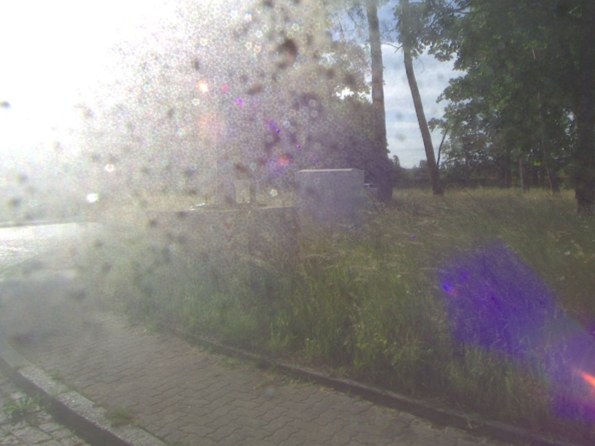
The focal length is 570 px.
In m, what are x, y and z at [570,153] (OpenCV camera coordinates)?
(9.07, -2.19, 18.00)

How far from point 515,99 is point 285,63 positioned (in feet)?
27.4

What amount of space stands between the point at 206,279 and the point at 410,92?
27.7 meters

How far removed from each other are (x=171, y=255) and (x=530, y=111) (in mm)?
13061

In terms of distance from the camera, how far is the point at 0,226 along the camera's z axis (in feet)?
78.7

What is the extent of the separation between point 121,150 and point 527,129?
3750cm

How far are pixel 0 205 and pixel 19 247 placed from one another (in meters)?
12.9

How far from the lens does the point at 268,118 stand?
23.2m

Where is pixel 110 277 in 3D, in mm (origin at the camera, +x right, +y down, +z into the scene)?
(-2371, 655, 7600)

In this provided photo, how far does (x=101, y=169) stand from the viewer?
46.0 meters

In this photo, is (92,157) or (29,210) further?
(92,157)

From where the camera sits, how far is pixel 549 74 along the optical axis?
15.7 meters

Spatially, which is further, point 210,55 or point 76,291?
point 76,291

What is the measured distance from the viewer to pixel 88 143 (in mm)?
44988

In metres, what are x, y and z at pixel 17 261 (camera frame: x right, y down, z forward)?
(-6.05, 0.79, 13.10)

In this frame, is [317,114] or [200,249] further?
[317,114]

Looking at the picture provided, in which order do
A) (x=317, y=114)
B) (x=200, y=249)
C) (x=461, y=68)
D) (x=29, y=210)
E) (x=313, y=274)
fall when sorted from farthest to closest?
(x=29, y=210)
(x=461, y=68)
(x=317, y=114)
(x=200, y=249)
(x=313, y=274)

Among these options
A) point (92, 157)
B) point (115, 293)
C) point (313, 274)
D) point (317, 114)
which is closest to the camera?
point (313, 274)

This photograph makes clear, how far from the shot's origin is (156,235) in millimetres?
7404

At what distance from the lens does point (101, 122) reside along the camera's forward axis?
150 ft

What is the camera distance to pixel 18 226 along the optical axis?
79.1ft

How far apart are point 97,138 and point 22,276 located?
37589mm

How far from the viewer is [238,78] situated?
7.33 meters
